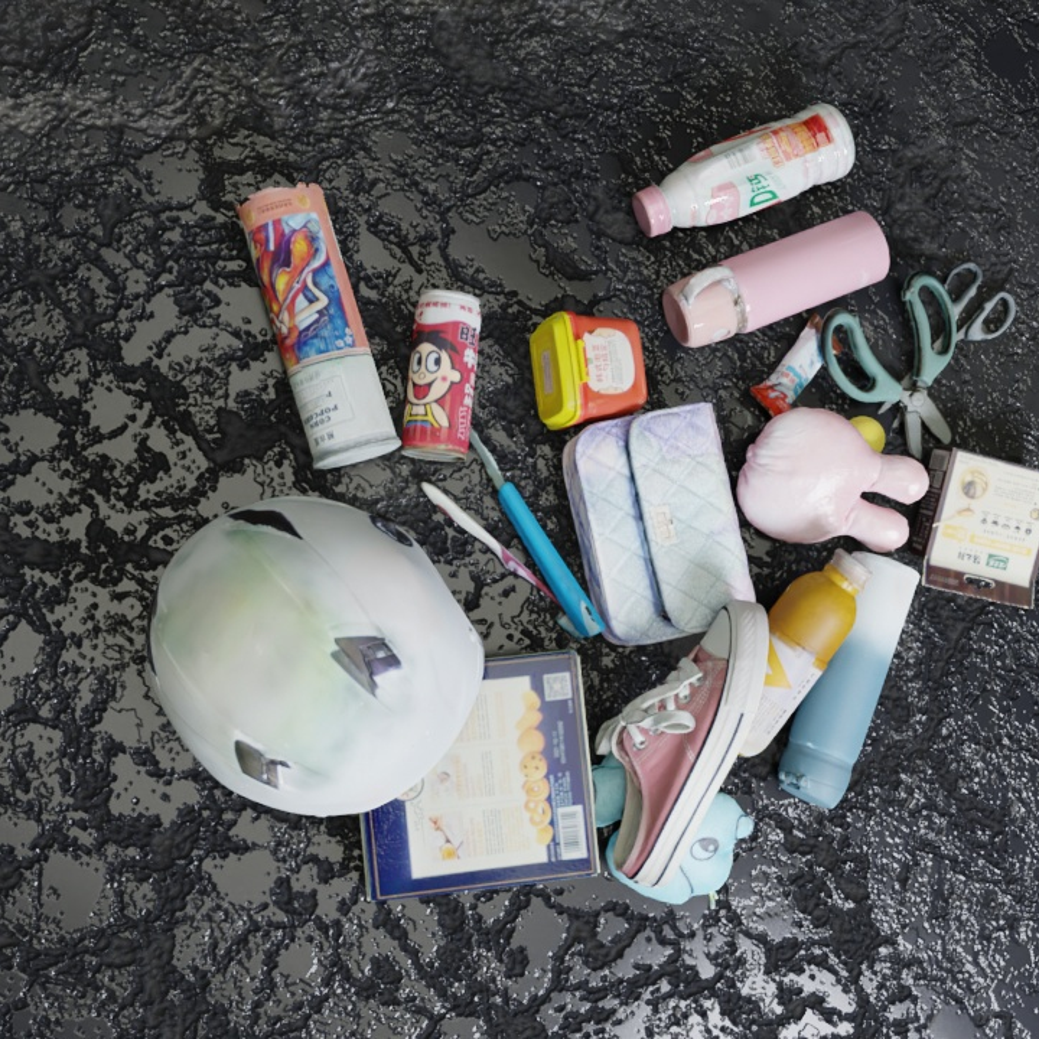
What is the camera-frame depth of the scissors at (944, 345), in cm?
122.6
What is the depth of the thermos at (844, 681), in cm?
115.1
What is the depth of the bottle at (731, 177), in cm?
115.6
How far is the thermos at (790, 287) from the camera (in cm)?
114.6
